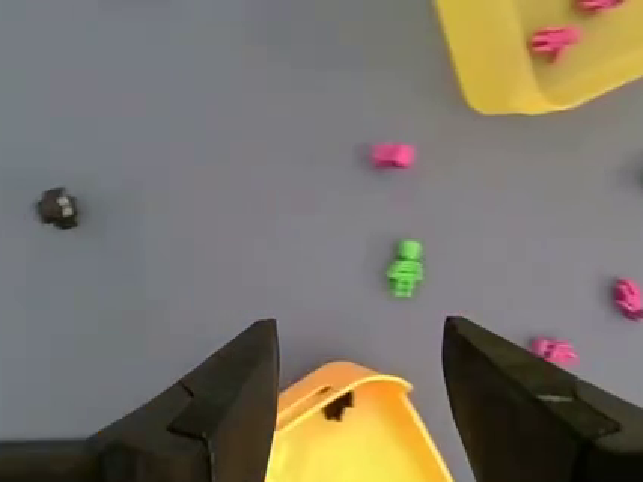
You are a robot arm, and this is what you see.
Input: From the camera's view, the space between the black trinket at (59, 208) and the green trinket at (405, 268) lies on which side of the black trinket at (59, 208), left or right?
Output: right
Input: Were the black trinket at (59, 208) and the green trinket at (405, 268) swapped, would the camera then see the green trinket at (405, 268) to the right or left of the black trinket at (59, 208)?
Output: left
